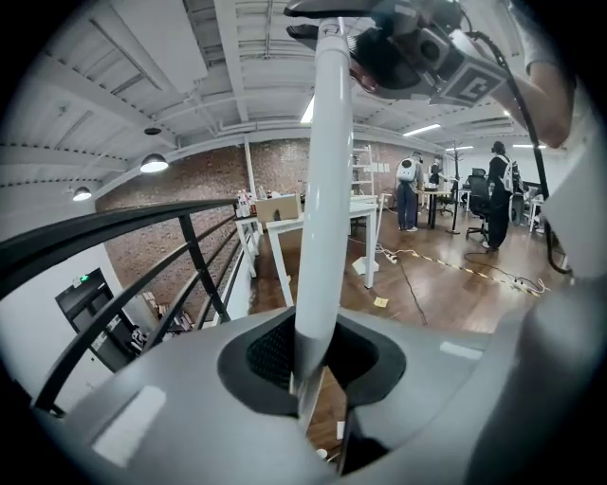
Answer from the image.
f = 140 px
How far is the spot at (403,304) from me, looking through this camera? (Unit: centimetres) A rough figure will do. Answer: Looks like 96 centimetres.
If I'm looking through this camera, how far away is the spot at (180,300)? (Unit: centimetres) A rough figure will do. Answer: I'd estimate 47 centimetres.
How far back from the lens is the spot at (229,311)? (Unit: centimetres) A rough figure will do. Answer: The depth is 96 centimetres.
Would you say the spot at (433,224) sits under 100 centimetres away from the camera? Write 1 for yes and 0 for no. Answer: 0
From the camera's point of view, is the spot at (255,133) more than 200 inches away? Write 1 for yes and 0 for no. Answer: 0
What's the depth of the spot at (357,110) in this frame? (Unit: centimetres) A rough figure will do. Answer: Roughly 293 centimetres.
